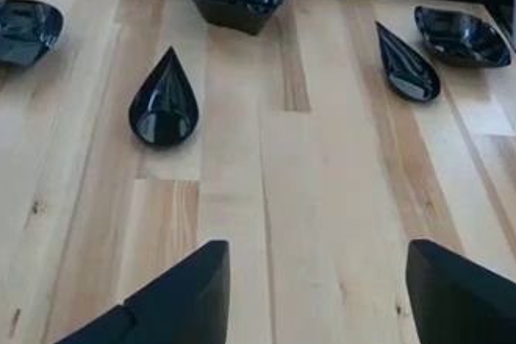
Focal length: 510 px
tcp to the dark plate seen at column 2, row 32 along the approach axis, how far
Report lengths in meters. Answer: 0.332 meters.
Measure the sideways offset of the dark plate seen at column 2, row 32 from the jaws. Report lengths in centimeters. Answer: 23.6 centimeters to the left.
